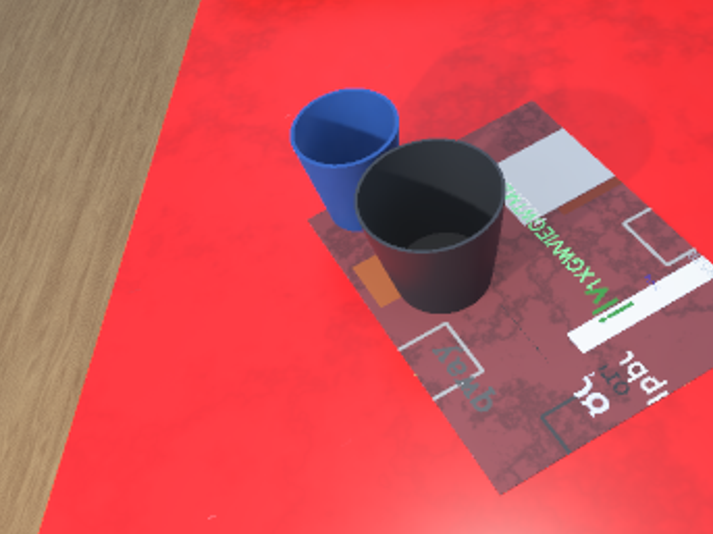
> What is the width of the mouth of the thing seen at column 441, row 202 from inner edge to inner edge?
94 mm.
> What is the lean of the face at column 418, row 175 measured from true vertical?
9 degrees.
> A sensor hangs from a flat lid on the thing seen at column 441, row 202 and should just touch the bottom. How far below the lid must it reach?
84 mm.
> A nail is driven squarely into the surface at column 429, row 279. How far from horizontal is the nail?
9 degrees.
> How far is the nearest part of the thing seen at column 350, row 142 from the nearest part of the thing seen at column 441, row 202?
6 mm.
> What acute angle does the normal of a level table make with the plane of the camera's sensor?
52 degrees.
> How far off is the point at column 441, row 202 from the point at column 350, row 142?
94 mm.
